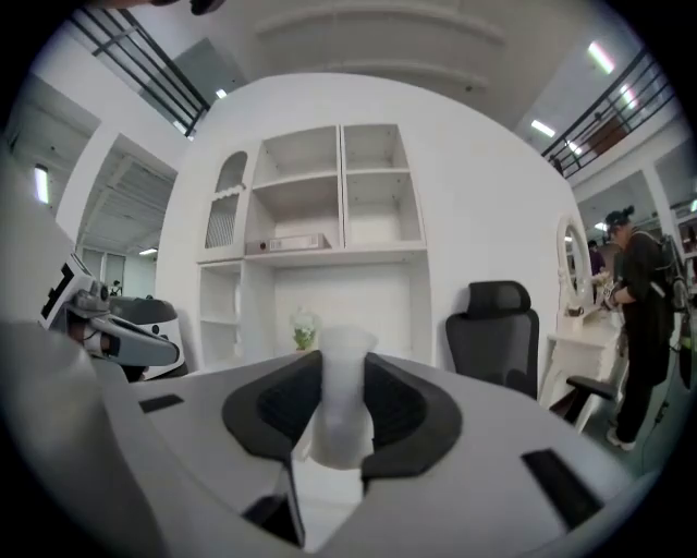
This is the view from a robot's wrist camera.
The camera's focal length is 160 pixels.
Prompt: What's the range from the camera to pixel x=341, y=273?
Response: approximately 32.3 inches

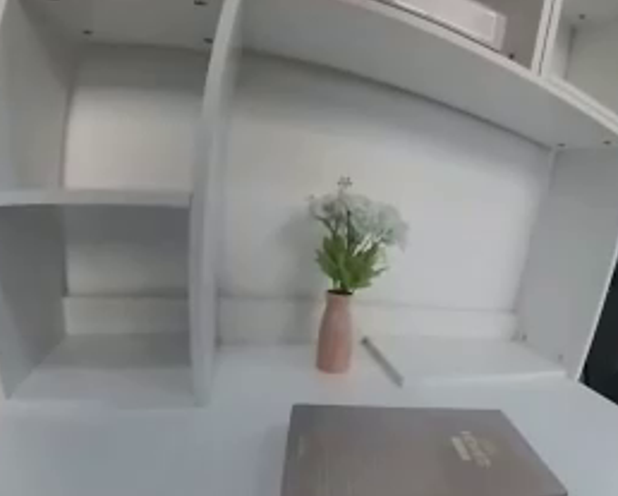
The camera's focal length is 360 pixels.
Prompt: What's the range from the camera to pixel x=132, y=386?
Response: approximately 19.9 inches

